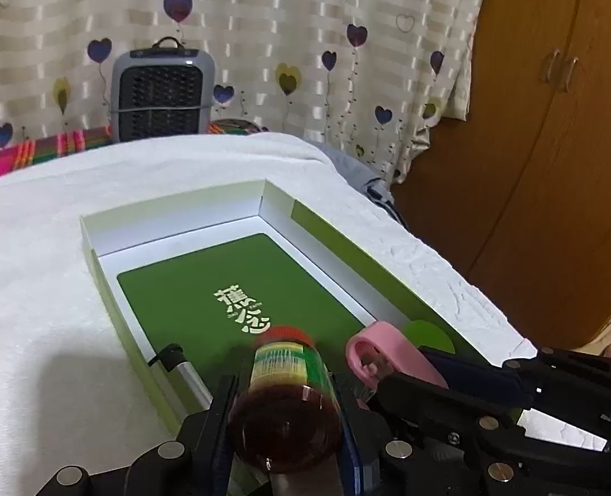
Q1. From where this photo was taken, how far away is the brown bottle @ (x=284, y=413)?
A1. 8.5 cm

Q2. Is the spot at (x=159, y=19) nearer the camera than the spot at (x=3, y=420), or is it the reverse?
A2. the spot at (x=3, y=420)

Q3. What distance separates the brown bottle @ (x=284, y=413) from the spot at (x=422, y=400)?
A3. 5.4 cm

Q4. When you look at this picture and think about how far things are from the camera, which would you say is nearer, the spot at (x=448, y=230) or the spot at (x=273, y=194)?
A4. the spot at (x=273, y=194)

